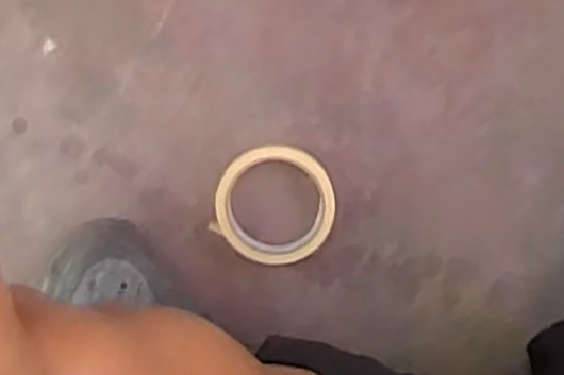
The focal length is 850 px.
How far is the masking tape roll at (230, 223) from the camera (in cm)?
69.9
